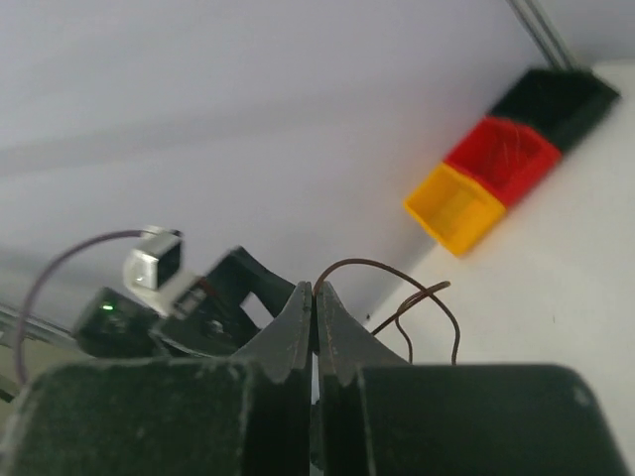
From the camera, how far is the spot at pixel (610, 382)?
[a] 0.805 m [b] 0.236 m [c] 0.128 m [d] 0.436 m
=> d
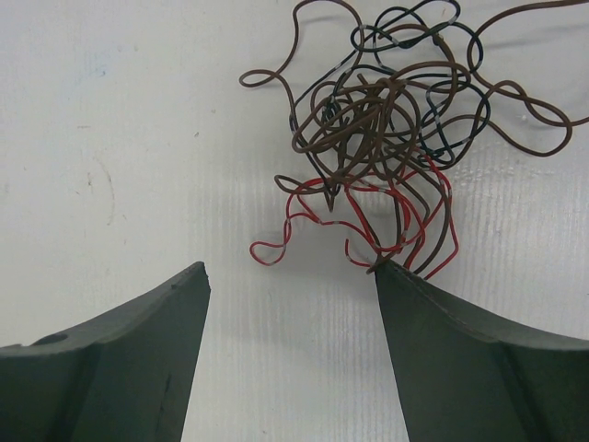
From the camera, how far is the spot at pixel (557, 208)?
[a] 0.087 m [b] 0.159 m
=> b
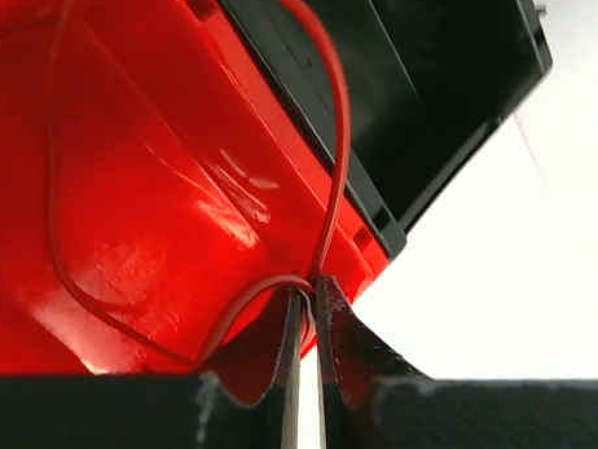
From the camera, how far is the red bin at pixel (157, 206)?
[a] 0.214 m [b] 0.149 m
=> a
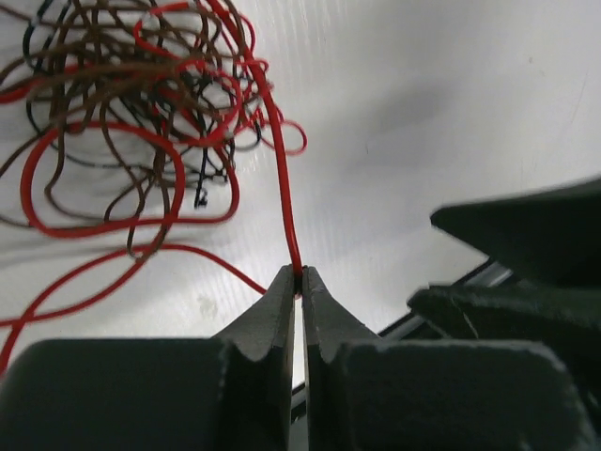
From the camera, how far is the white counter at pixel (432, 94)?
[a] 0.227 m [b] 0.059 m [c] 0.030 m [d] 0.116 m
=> a
